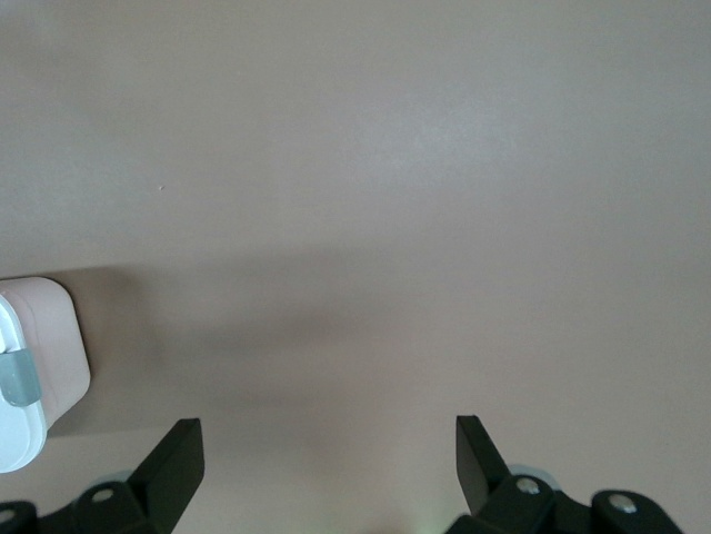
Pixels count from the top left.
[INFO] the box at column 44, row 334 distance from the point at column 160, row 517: 21.0 inches
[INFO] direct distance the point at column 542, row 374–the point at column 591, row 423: 4.4 inches
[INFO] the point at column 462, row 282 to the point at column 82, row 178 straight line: 21.9 inches
